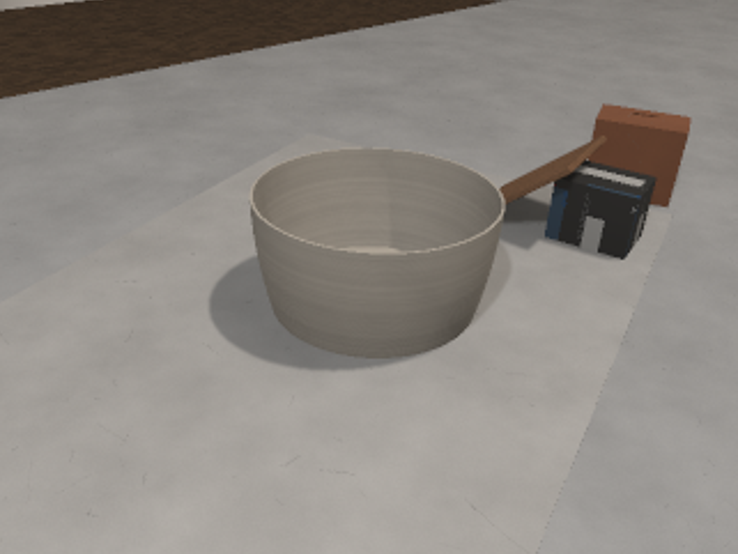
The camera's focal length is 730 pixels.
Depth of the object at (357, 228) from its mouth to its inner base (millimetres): 60 millimetres
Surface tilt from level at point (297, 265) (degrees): 86°
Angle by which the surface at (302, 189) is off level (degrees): 85°
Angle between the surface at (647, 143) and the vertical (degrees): 0°
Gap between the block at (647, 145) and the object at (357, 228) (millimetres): 161 millimetres
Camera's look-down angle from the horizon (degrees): 30°
